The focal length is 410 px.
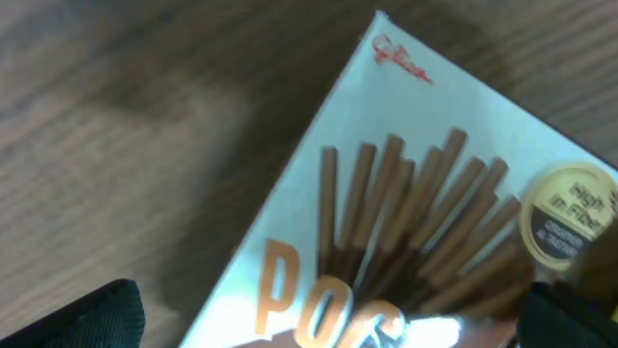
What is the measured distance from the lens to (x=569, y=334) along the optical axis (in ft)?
0.245

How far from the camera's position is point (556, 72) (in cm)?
13.3

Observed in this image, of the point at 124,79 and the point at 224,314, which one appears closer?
the point at 224,314

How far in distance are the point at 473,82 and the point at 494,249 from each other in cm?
3.8

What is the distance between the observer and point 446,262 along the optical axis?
0.094m

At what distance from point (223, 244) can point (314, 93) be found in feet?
0.226

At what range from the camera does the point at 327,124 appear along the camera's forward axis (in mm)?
92

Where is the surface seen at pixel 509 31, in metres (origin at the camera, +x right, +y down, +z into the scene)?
(0.066, -0.047, 0.131)

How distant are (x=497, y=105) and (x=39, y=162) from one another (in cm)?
16.3

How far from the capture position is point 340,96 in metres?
0.090

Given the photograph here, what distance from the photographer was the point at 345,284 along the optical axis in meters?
0.099

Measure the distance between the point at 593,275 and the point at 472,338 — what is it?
0.086 m

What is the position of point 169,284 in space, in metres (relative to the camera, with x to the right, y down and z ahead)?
(-0.056, 0.044, 0.170)

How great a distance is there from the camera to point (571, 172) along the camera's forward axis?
0.293 feet

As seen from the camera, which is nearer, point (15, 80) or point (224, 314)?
point (224, 314)

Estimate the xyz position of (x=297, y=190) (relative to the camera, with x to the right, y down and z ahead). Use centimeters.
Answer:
(-0.3, 0.4, 9.6)

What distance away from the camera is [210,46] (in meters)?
0.142

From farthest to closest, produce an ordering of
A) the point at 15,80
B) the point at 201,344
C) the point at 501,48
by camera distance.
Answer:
the point at 15,80, the point at 501,48, the point at 201,344

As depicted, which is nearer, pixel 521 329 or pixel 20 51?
pixel 521 329

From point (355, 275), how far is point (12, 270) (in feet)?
0.515

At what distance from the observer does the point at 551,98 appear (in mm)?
135

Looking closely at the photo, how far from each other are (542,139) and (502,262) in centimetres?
2.9

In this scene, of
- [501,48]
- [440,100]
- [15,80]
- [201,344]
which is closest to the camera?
[440,100]
